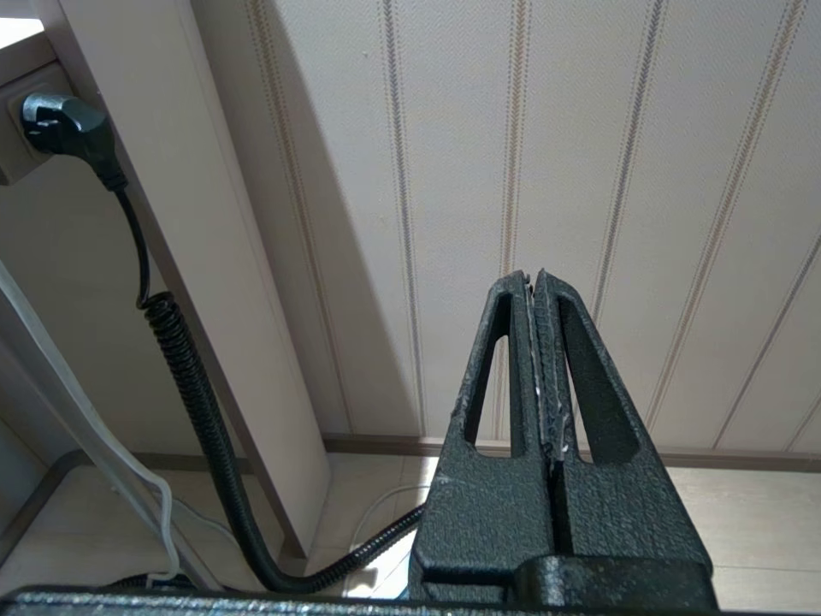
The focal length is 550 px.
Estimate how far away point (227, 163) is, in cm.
53.3
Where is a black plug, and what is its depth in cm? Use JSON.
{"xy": [67, 129], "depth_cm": 33.2}
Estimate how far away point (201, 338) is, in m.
0.489
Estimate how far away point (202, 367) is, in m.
0.462
